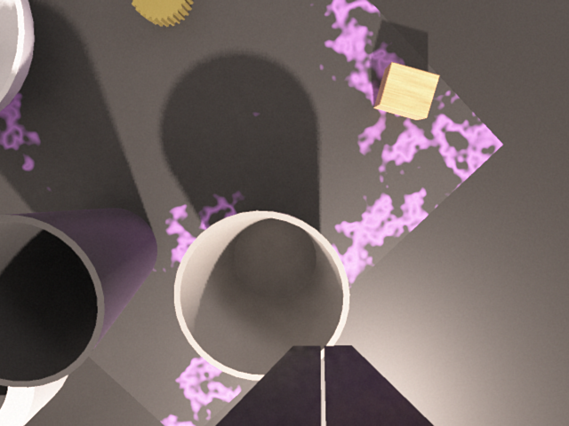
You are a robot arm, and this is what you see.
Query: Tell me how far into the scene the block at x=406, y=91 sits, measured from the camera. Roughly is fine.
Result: About 29 centimetres
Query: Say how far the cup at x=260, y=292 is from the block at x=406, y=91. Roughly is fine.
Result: About 16 centimetres
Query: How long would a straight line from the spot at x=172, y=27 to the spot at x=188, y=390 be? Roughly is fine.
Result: About 24 centimetres
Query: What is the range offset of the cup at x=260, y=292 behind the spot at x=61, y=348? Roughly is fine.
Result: About 7 centimetres
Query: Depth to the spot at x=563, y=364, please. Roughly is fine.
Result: About 33 centimetres
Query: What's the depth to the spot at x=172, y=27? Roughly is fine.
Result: About 32 centimetres
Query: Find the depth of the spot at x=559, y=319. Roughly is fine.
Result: About 33 centimetres
